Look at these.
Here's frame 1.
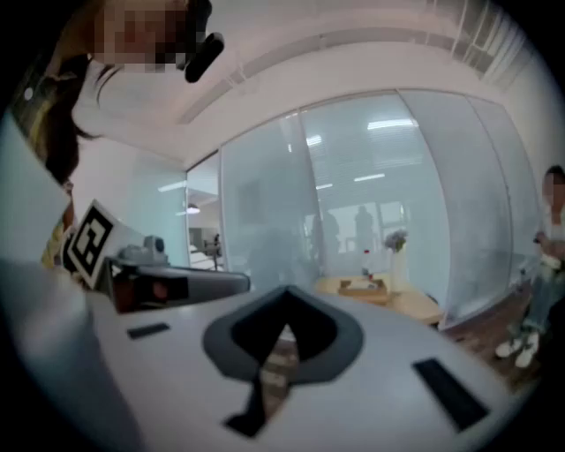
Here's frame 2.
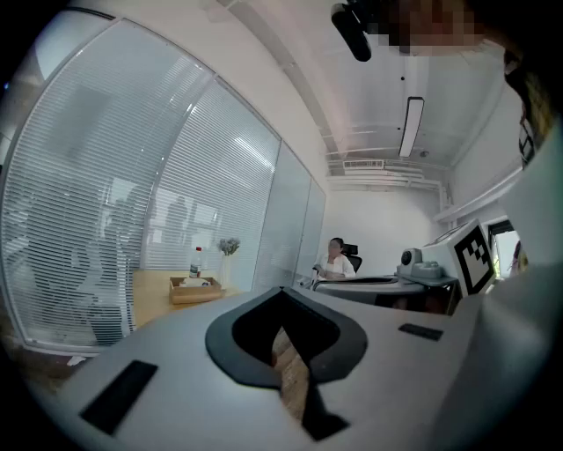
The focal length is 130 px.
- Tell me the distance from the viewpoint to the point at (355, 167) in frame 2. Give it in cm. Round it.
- Roughly 248 cm from the viewpoint.
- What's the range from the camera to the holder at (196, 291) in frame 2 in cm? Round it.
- Looks like 50 cm.
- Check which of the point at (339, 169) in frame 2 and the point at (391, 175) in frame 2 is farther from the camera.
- The point at (339, 169) in frame 2, it's more distant.
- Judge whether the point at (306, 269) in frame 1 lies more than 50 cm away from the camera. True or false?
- True.
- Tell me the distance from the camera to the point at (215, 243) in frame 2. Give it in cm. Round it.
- It's about 102 cm away.
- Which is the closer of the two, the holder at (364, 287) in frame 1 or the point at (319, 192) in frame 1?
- Should be the holder at (364, 287) in frame 1.
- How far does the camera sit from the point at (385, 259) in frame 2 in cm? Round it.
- 243 cm or so.
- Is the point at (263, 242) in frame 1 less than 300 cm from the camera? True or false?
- True.
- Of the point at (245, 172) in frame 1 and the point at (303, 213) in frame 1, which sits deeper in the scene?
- I think the point at (245, 172) in frame 1.
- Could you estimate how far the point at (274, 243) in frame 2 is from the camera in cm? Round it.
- The depth is 163 cm.
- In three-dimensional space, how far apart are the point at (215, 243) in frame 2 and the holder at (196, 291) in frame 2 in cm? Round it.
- Best guess: 56 cm.
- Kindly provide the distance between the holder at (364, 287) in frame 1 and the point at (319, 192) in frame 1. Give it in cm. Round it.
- Roughly 76 cm in a straight line.
